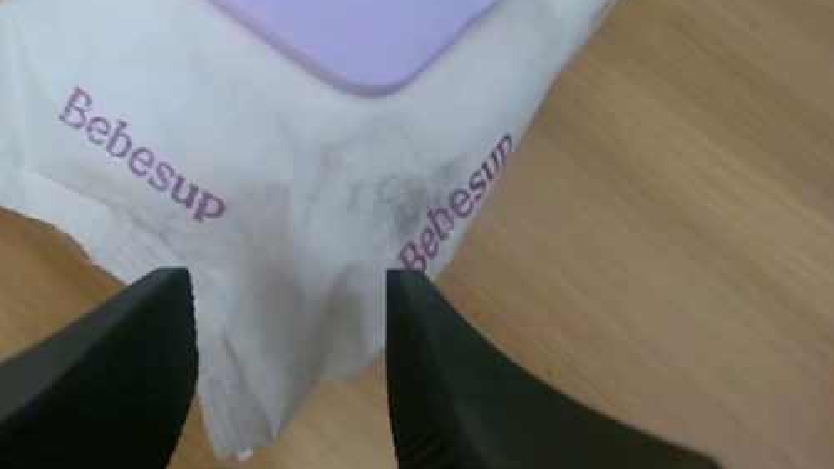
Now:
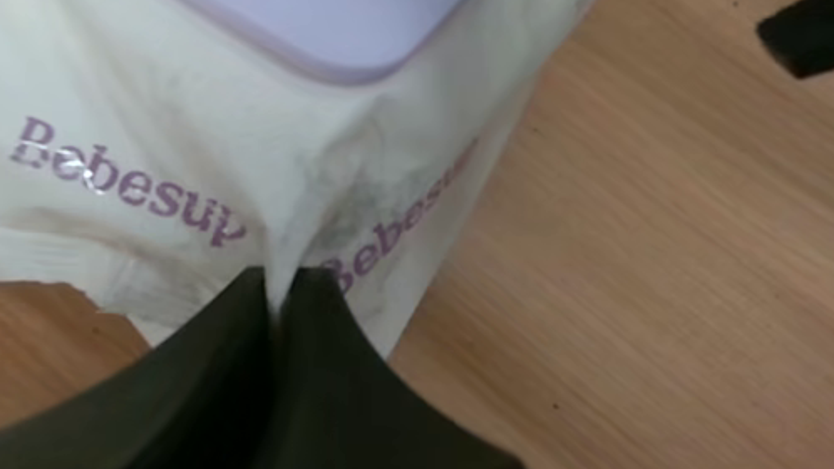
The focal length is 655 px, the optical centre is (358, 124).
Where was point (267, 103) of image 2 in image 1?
[310, 92]
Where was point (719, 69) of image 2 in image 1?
[729, 85]
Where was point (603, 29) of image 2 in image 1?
[620, 44]
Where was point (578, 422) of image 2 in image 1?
[568, 388]
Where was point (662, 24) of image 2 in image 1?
[677, 41]
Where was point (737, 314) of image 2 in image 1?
[725, 307]
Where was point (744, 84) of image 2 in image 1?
[753, 100]
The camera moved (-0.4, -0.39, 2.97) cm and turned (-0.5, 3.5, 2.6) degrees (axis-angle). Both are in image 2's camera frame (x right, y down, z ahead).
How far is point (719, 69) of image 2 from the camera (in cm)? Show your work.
Match in image 1: (729, 85)
Lens distortion: small
Corrected for the turn = (729, 85) rotated by (0.5, -3.5, -2.6) degrees = (676, 65)
Disparity in x = 676 - 719 = -43 px
Pixels from centre = 676 - 358 = 318 px
Depth = (focal length · move right - pixels from centre · move ahead) / disparity = (655 · (-0.4) - 318 · 2.97) / (-43) = (-262 - 944.46) / (-43) = -1206.46 / (-43) = 28.1 cm
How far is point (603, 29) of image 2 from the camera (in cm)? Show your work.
Match in image 1: (620, 44)
Lens distortion: small
Corrected for the turn = (620, 44) rotated by (0.5, -3.5, -2.6) degrees = (571, 29)
Disparity in x = 571 - 603 = -32 px
Pixels from centre = 571 - 358 = 213 px
Depth = (focal length · move right - pixels from centre · move ahead) / disparity = (655 · (-0.4) - 213 · 2.97) / (-32) = (-262 - 632.61) / (-32) = -894.61 / (-32) = 28.0 cm
